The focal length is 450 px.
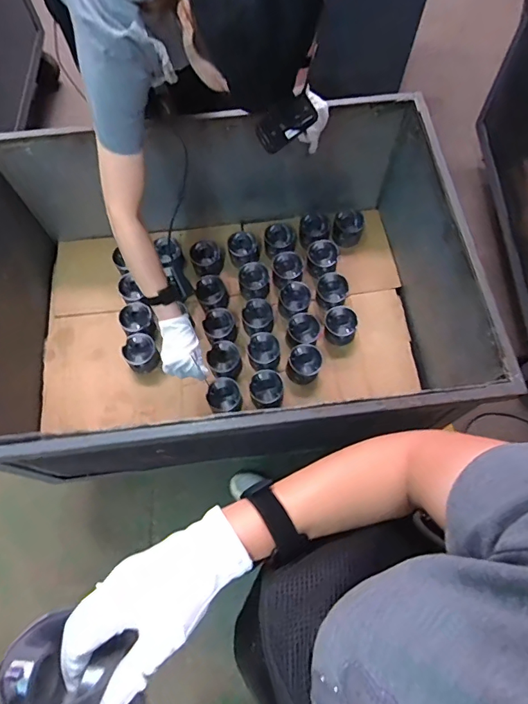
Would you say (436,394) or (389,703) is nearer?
(389,703)

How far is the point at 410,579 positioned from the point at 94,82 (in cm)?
77.8

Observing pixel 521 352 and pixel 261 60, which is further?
pixel 521 352

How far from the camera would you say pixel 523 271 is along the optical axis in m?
1.329

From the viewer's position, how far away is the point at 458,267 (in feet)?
3.076

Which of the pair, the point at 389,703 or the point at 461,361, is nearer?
the point at 389,703

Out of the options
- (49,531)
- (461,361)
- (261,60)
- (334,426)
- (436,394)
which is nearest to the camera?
(261,60)

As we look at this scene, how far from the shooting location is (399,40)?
4.921 ft

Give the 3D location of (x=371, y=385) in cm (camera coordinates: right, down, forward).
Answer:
(28.5, 8.8, 118.4)

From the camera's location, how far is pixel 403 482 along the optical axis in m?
0.380

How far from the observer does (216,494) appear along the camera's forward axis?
1379mm

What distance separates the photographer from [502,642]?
0.202m

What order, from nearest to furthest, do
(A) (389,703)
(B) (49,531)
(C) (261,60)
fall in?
(A) (389,703) < (C) (261,60) < (B) (49,531)

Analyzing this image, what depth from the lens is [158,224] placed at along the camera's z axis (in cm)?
124.0

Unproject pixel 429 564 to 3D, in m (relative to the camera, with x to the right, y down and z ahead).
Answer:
(0.100, 0.128, 0.269)

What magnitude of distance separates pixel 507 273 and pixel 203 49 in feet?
4.205

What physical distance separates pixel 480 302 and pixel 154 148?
83.0cm

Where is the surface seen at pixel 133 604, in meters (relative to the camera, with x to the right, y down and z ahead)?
(-0.099, 0.192, 0.340)

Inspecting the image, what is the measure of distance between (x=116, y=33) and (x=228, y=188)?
0.639 metres

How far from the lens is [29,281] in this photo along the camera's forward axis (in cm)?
122.8

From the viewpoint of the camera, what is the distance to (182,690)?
1.221 m

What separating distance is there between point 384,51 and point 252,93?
1262mm

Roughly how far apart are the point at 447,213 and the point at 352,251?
40.5 centimetres
